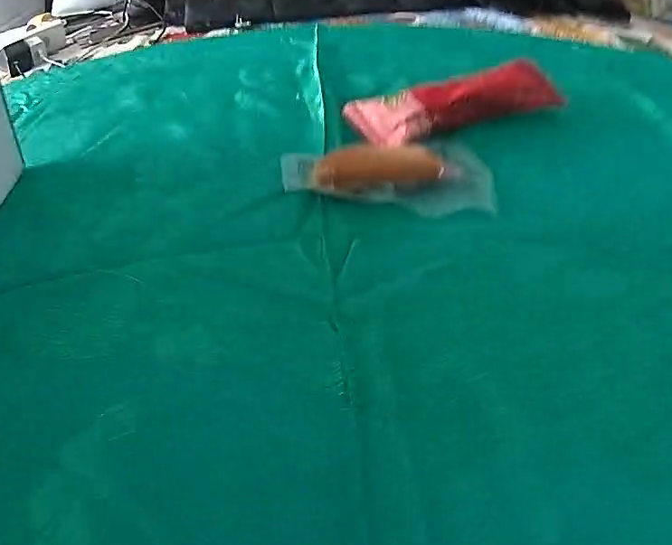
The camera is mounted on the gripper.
the green cloth @ column 489, row 380 distance from viewpoint: 7in.
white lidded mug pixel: Not found.
depth to the surface at column 128, row 80: 16in.
red packet in view: Yes.
